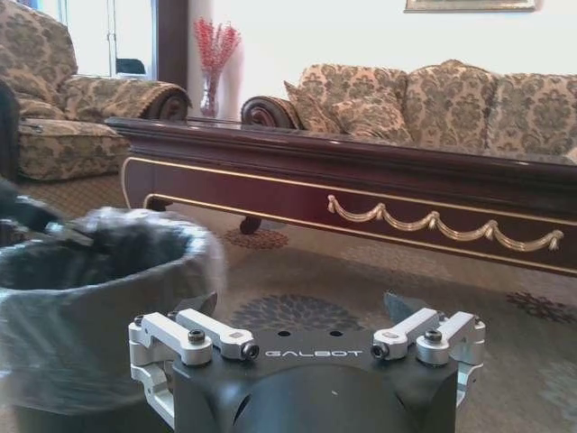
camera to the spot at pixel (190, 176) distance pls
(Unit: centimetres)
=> 92.5 cm
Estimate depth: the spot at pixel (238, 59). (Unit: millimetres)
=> 2979 mm
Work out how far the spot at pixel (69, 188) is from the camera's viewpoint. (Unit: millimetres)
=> 1317 mm
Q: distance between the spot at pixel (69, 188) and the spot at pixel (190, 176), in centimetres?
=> 68.4 cm
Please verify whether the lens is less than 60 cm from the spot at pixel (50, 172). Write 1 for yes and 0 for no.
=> 0
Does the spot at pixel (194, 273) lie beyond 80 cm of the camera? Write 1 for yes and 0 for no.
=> 0
